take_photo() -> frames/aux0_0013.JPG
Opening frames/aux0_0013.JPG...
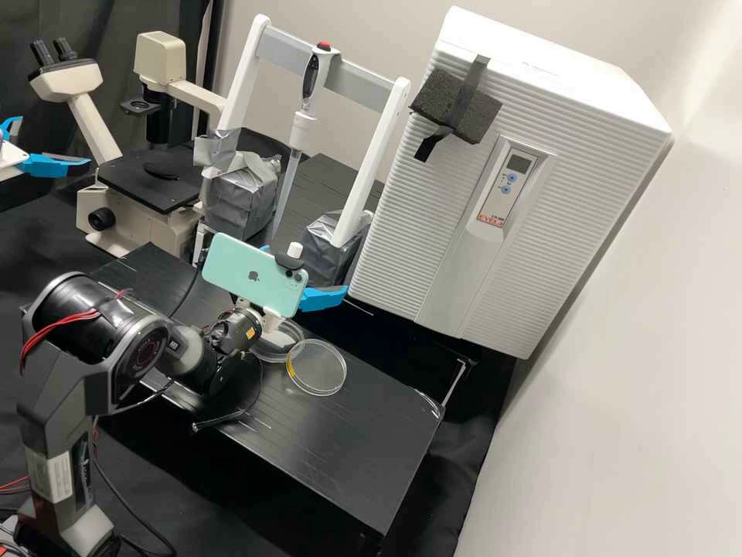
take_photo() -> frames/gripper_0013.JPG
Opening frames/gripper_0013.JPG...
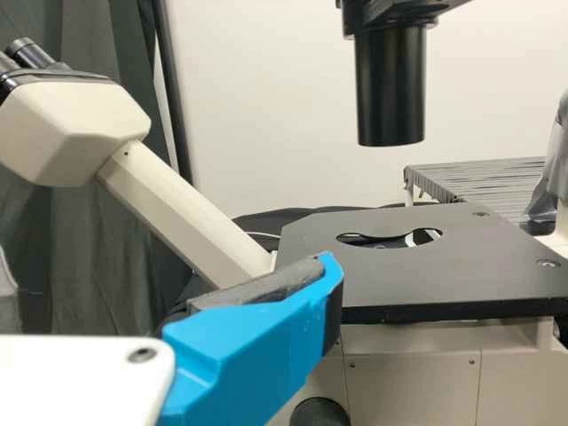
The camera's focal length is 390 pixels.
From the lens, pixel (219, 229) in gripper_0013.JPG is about 296 millimetres away.
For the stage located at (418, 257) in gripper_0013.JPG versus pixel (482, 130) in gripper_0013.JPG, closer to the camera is the stage located at (418, 257) in gripper_0013.JPG.
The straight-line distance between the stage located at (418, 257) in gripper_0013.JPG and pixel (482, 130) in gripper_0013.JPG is 859 millimetres.
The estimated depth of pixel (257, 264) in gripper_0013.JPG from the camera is 299 millimetres.
